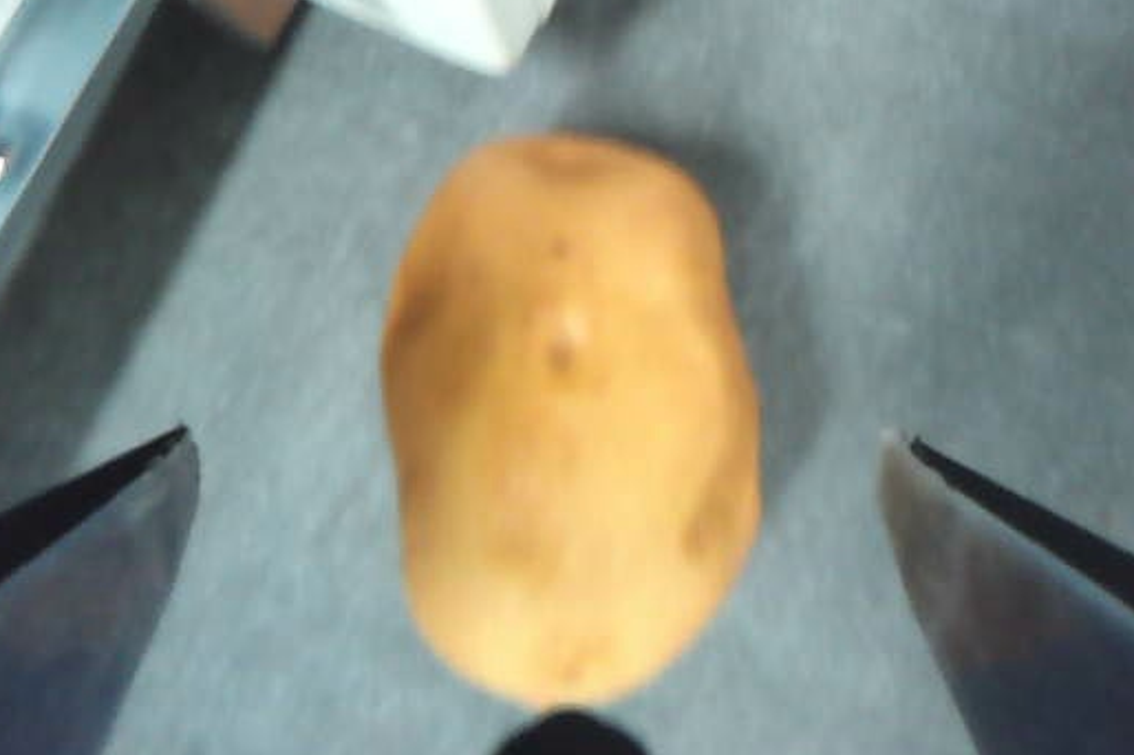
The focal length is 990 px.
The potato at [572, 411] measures 2.3 in across.
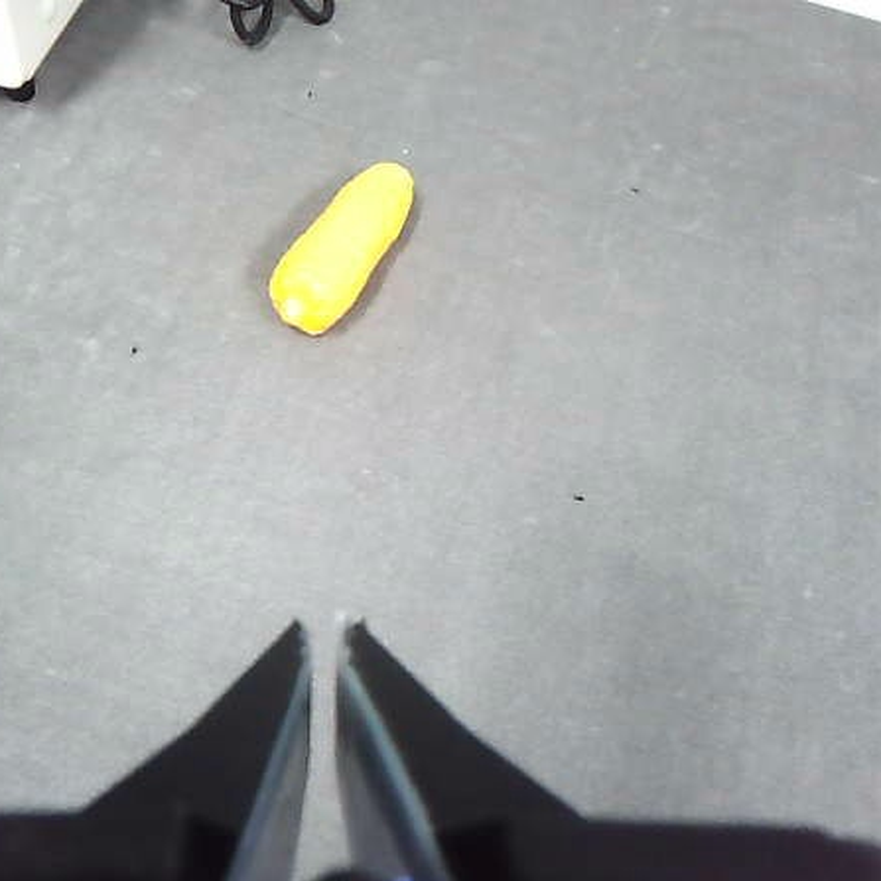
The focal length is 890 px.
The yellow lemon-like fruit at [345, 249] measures 1.7 in across.
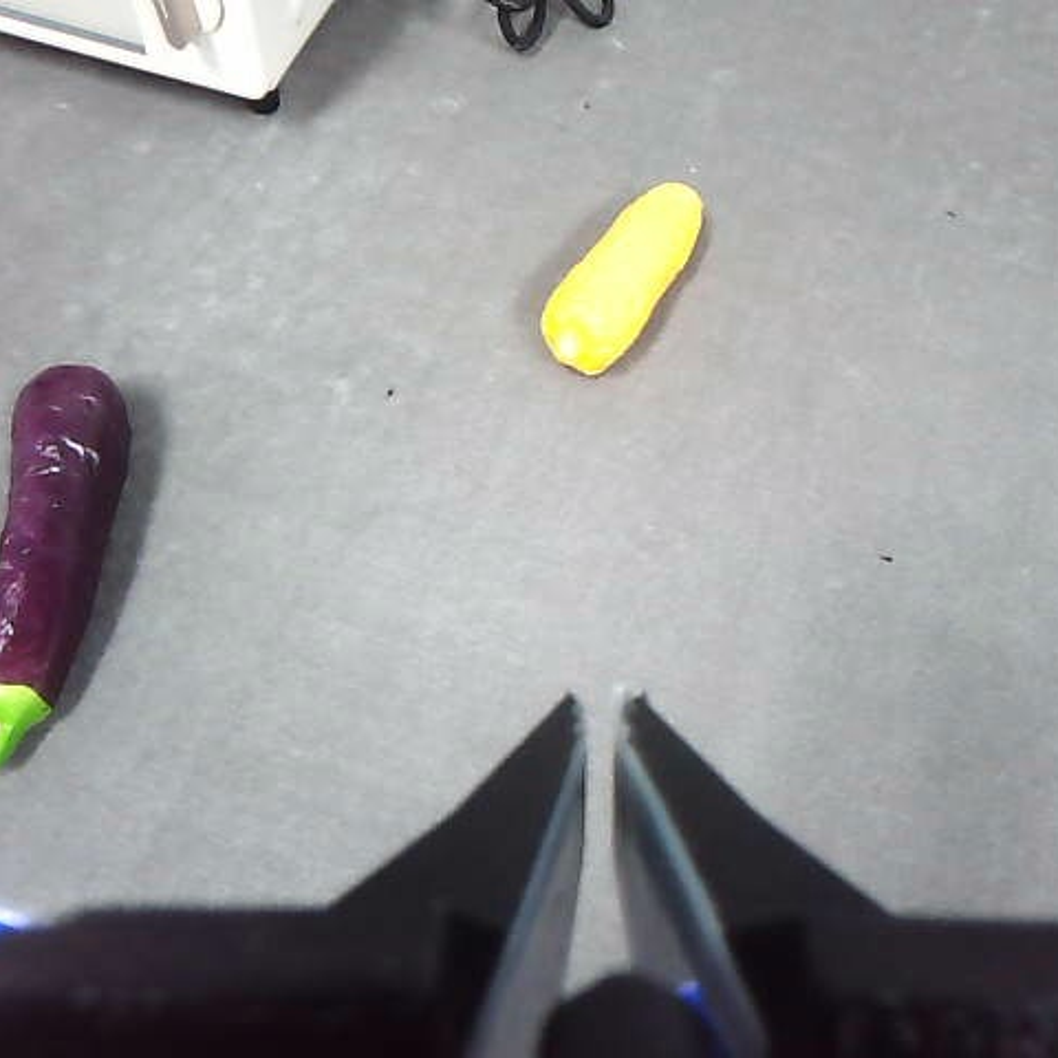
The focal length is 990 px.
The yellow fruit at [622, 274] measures 1.7 in across.
